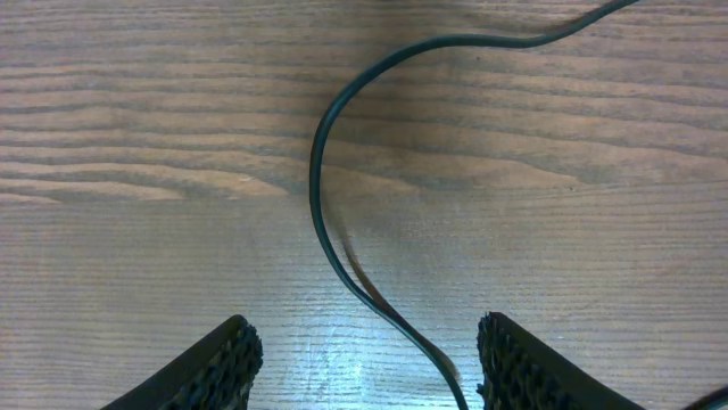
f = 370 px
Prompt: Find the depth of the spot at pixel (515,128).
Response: roughly 201 millimetres

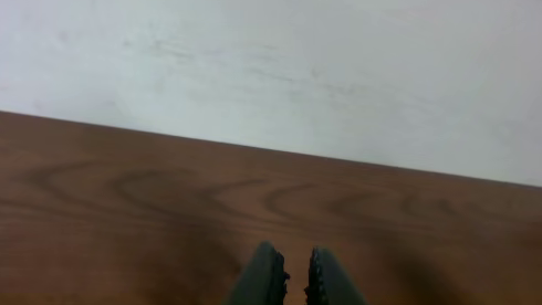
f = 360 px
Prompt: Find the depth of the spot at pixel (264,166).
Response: roughly 566 millimetres

